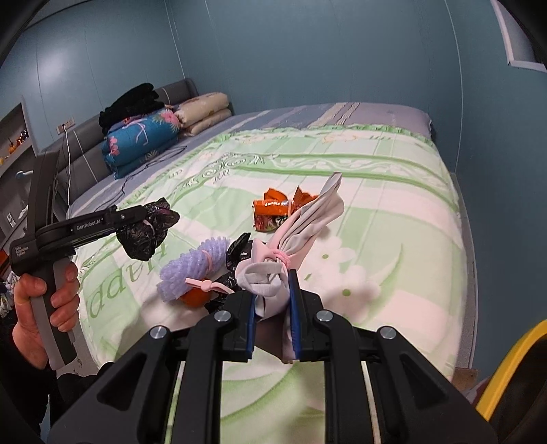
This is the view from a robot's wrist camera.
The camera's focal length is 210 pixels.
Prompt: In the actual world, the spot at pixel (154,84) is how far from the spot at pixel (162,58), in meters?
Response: 0.37 m.

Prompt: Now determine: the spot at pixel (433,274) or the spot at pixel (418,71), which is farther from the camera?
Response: The spot at pixel (418,71).

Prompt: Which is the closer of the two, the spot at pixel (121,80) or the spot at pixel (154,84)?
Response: The spot at pixel (121,80).

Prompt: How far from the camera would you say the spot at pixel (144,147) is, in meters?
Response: 1.23 m.

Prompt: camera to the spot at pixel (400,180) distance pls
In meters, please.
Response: 0.32 m.

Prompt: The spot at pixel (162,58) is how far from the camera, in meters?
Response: 1.61 m.

